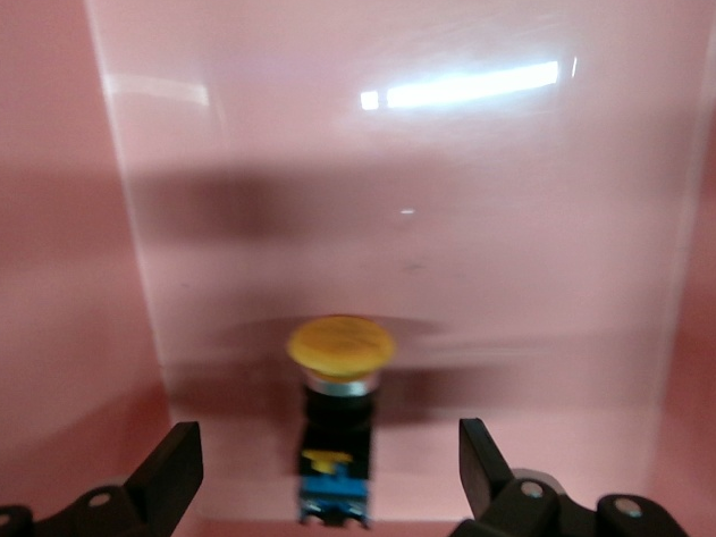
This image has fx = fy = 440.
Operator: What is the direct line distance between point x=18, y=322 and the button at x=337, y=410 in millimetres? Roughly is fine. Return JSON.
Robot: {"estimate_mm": 109}
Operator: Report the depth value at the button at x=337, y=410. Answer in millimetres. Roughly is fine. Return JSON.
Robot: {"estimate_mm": 167}
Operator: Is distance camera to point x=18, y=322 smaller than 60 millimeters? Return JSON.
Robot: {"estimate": false}
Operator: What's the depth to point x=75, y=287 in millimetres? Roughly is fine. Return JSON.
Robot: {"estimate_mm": 159}
